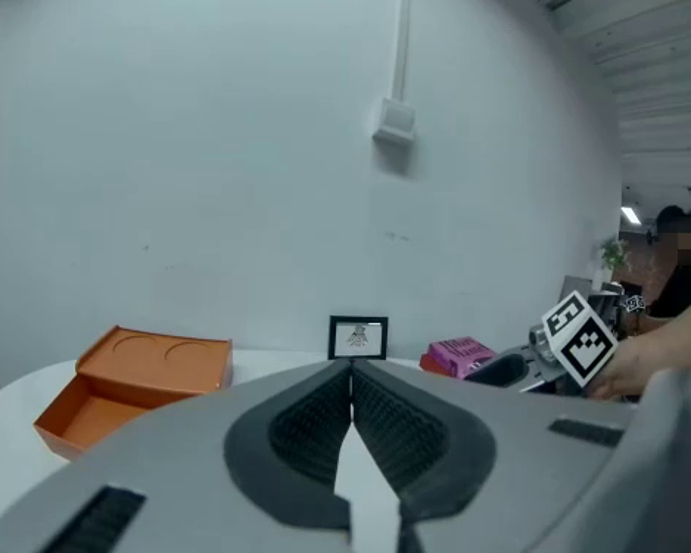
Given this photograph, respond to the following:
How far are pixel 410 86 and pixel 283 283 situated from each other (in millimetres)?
591

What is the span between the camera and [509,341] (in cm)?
77.2

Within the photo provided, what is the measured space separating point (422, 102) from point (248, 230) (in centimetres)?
54.0

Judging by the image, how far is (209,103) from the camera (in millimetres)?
351

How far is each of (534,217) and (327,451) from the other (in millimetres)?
948

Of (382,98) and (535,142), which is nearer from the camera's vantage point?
(382,98)

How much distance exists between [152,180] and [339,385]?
21.83 inches

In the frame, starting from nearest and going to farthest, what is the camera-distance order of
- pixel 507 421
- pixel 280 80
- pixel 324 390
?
pixel 507 421 → pixel 324 390 → pixel 280 80

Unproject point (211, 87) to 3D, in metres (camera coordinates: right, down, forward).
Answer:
(-0.296, -0.406, 0.340)

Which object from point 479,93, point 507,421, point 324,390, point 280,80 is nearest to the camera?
point 507,421

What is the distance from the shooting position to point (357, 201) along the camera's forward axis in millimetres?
488

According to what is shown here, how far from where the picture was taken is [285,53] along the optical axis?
35.5 centimetres

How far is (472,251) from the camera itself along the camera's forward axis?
0.607 m

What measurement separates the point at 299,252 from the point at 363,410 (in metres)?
0.420

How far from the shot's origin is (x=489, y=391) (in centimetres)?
7.1

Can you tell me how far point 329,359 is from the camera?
51.9cm

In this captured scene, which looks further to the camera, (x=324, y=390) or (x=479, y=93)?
(x=479, y=93)

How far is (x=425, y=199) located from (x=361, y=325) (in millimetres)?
356

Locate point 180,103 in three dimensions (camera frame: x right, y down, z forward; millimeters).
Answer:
(-364, -369, 332)

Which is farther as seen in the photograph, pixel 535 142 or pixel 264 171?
pixel 535 142

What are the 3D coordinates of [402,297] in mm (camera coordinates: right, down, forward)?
(152, 56, 581)

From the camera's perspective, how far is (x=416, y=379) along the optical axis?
9.0 centimetres

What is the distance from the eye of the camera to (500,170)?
570 millimetres
